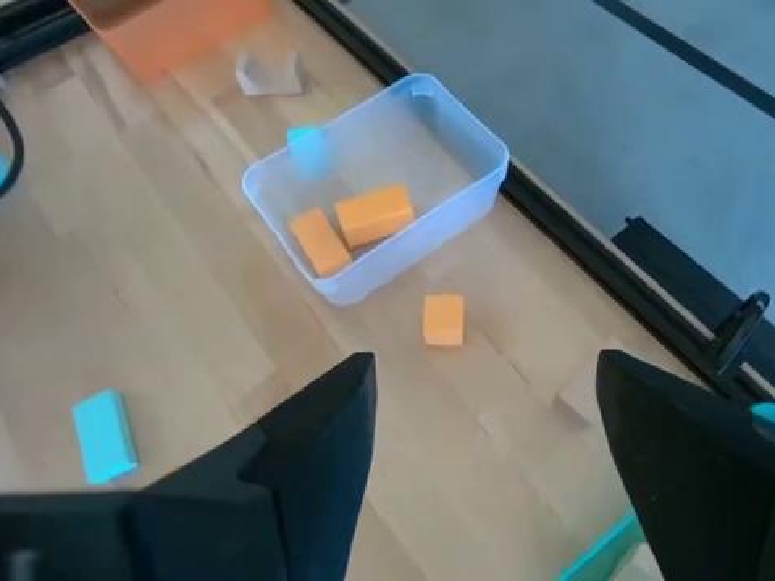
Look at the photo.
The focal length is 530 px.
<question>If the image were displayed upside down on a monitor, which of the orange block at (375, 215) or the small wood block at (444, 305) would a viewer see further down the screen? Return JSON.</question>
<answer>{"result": "the orange block"}</answer>
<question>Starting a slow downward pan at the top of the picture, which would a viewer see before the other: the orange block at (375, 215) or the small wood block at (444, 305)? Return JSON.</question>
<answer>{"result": "the orange block"}</answer>
